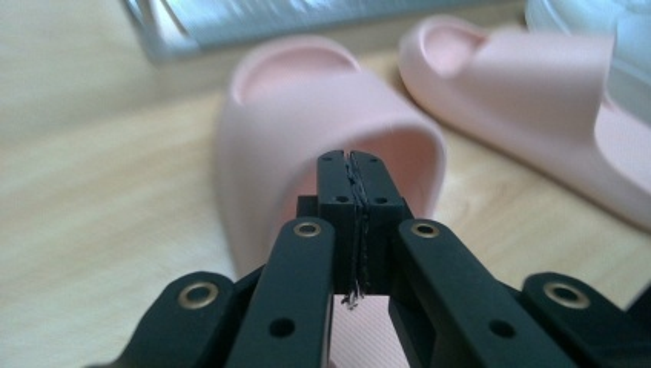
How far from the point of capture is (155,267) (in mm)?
165

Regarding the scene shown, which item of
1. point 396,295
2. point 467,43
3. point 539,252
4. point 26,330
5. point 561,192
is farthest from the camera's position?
point 467,43

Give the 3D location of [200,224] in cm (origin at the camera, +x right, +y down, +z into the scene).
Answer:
(-6.8, 2.2, 18.1)

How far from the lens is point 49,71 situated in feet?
0.710

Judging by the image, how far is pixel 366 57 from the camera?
294mm

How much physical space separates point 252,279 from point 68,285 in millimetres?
134

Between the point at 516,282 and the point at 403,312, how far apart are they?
15.8cm

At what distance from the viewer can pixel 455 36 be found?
0.930ft

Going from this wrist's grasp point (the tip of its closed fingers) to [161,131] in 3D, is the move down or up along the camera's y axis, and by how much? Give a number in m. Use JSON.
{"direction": "up", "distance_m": 0.035}

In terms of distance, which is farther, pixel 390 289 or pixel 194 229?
pixel 194 229

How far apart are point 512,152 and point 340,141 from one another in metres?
0.179

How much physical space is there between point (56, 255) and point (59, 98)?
0.107 m

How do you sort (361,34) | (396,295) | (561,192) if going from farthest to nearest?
(361,34)
(561,192)
(396,295)

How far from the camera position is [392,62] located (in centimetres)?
29.9

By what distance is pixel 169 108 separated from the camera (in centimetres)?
22.0

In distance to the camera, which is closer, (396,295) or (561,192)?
(396,295)

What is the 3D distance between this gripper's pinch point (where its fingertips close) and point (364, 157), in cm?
1.4

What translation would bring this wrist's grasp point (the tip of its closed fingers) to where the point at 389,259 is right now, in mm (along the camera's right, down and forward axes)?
(6, 17, -27)

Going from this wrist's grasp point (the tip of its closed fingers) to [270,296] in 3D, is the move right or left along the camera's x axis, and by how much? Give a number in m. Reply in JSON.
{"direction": "left", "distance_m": 0.019}

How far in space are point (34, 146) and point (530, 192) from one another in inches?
12.60

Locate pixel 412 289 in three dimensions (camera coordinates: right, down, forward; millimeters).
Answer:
(19, 23, 73)

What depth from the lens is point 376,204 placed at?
83 mm

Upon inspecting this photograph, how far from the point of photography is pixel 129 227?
0.173 metres

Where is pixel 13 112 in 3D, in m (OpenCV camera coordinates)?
(-0.184, -0.042, 0.195)

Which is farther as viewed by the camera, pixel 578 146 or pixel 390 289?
pixel 578 146

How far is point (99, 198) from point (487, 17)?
0.424m

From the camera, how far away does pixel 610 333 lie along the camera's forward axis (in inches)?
2.02
